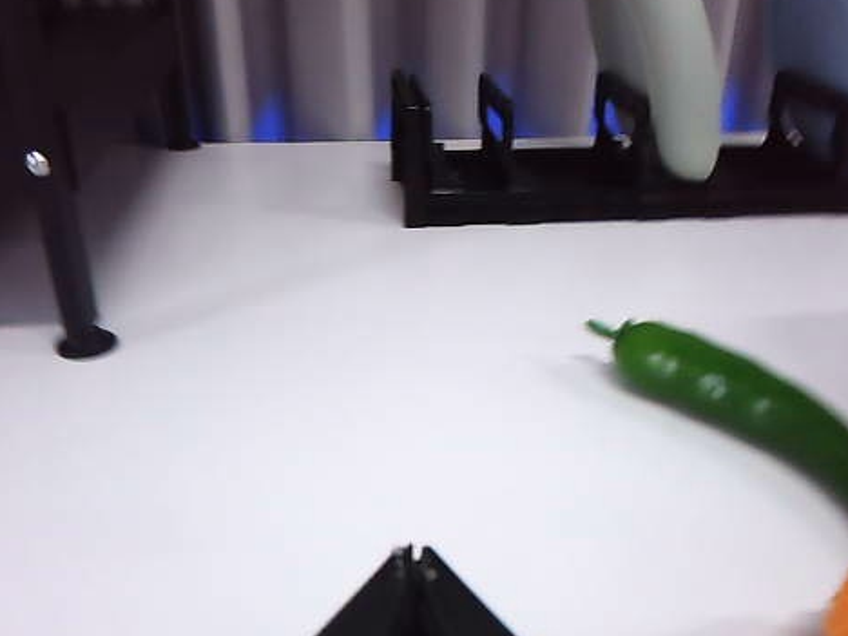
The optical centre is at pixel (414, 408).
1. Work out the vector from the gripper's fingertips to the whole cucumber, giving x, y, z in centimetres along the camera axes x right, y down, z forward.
(14.0, -2.3, 20.1)
